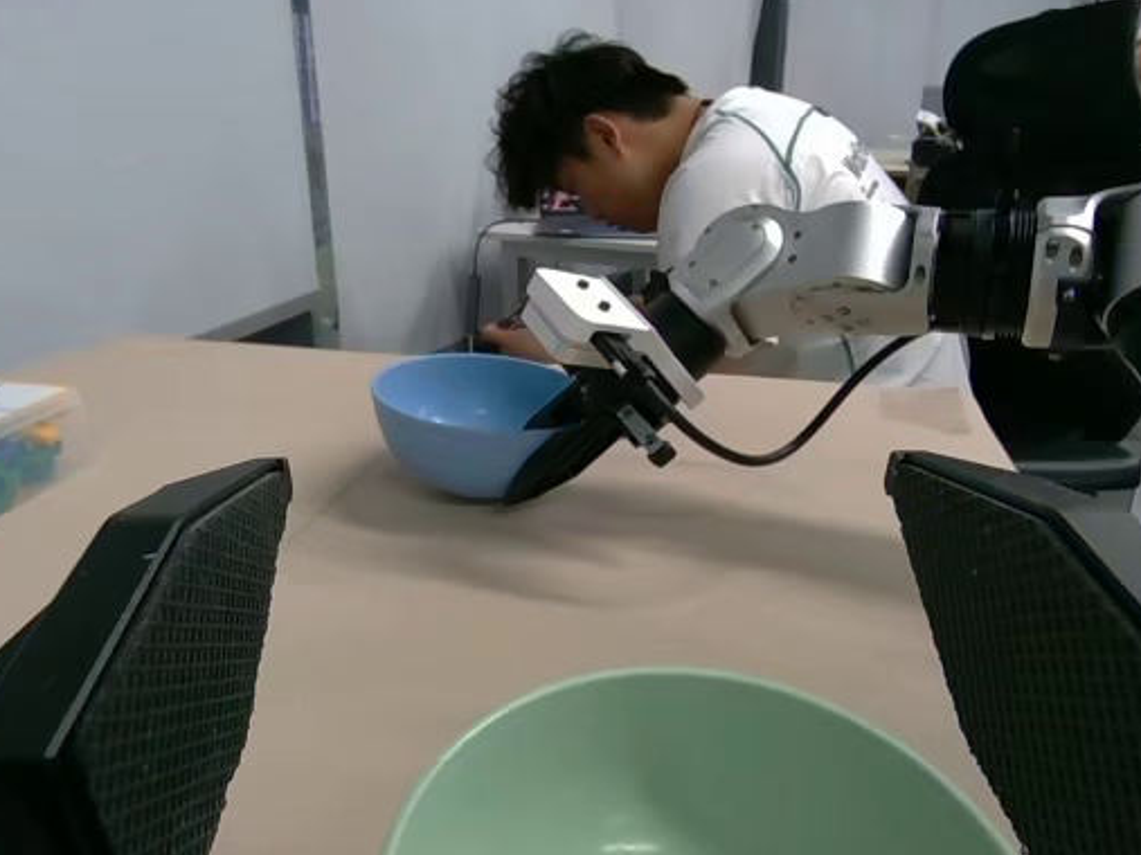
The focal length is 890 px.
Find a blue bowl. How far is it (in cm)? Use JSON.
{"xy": [475, 388], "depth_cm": 60.0}
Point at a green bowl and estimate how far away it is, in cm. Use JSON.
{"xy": [631, 808], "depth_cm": 26.8}
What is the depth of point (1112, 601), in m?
0.066
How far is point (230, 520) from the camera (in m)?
0.084
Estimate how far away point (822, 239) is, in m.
0.400
